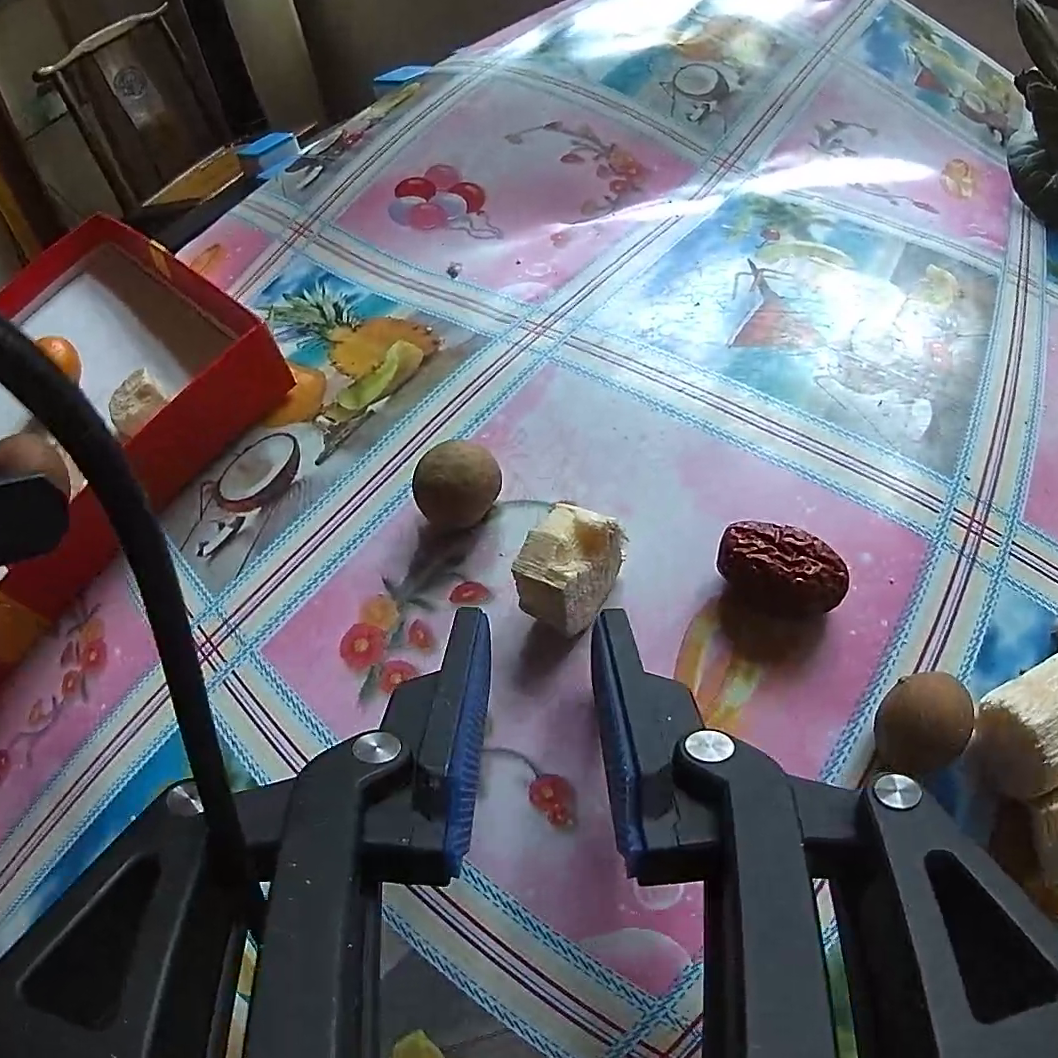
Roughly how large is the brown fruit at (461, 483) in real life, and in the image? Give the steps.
Physical size ≈ 2.2 cm
Edge pixels: (414, 495), (500, 474)
Size in the image = √((500 − 414)² + (495 − 474)²) = 89 px
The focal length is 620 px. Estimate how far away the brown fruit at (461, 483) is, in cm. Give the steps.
Distance from the camera = focal length × physical size ÷ size in the image = 620 × 2.2 ÷ 89 = 15.3 cm
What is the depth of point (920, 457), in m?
0.15
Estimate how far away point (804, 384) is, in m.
0.17
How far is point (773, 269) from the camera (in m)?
0.21
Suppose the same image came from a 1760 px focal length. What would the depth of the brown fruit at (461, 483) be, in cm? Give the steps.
Distance from the camera = focal length × physical size ÷ size in the image = 1760 × 2.2 ÷ 89 = 43.5 cm
